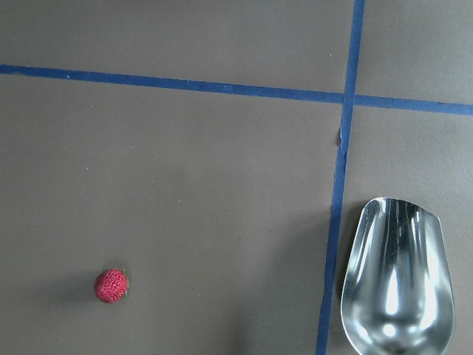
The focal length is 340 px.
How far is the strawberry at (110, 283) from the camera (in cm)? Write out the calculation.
Real size ~ 3.1 cm
Opposite edges: (105, 271), (117, 300)
Size in pixels = sqrt((117 - 105)**2 + (300 - 271)**2) = 31 px
Depth = focal length * real size / size in pixels = 340 * 3.1 / 31 = 34.0 cm
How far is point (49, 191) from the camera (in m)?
0.356
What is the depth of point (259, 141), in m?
0.340
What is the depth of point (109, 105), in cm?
35.2
